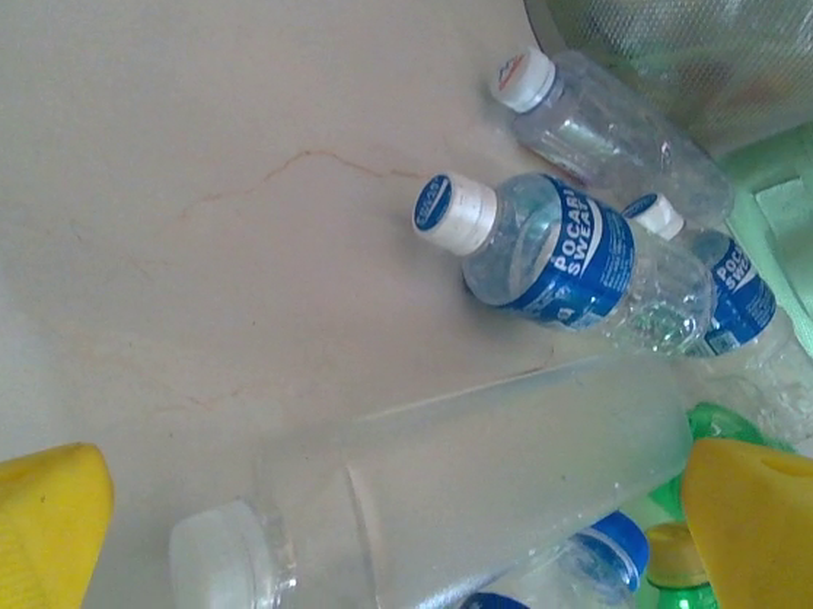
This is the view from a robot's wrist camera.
Sweeping your eyes across from the left edge, would the blue-labelled bottle located at [560, 252] be seen after or before the midpoint? After
If you were moving the blue-labelled bottle located at [560, 252] instead, would you move it left or right, as the camera sees it, to put it dead centre? Left
